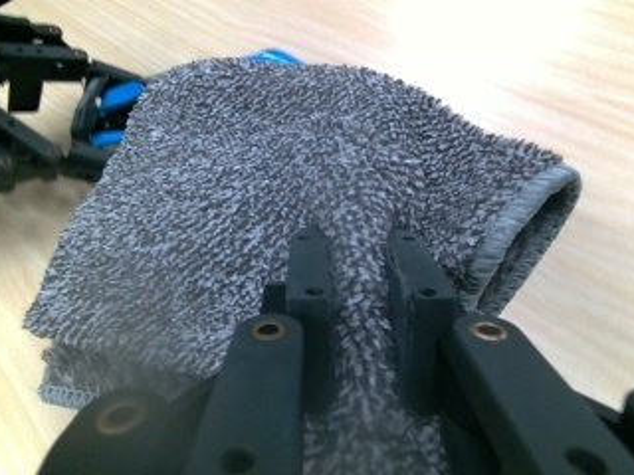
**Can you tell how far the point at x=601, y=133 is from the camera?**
It's roughly 22.6 cm from the lens.

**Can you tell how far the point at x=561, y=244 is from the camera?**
It's roughly 19.6 cm from the lens.

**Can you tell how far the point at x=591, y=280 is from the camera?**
It's roughly 18.6 cm from the lens.

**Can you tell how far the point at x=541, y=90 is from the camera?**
It's roughly 24.9 cm from the lens.

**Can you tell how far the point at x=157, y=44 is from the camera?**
It's roughly 34.1 cm from the lens.

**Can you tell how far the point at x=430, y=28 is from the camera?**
It's roughly 29.4 cm from the lens.

